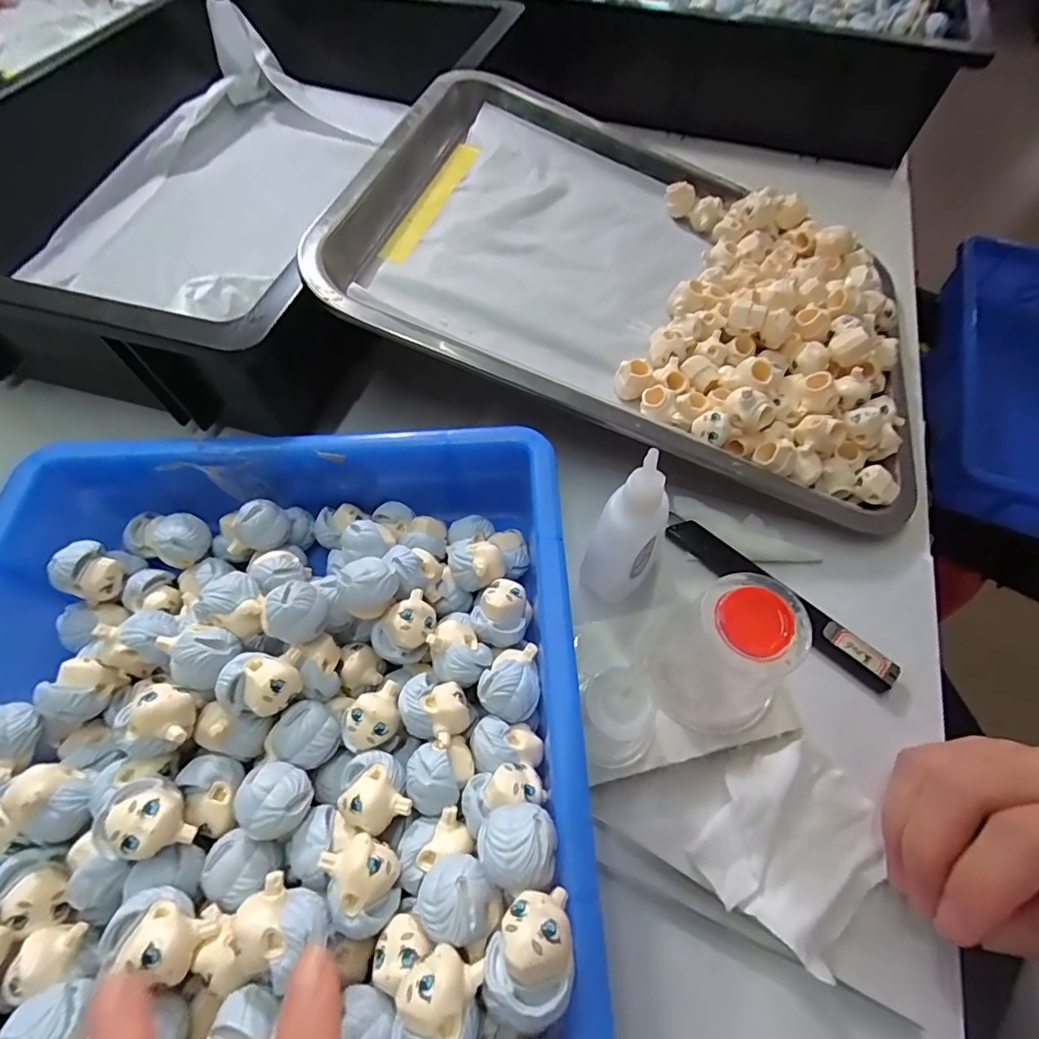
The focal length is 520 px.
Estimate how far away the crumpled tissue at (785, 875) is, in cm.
21.1
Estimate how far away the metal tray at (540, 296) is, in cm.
32.3
